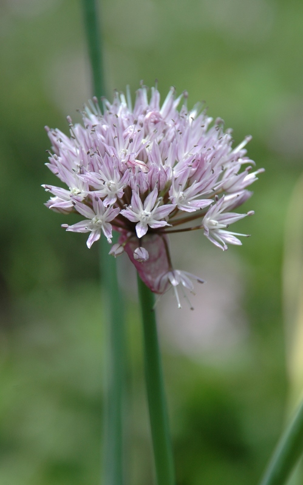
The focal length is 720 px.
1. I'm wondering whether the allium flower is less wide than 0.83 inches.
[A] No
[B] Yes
[A] No
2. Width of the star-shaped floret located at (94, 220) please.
0.4 inches.
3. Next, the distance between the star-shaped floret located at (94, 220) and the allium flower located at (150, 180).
0.5 inches.
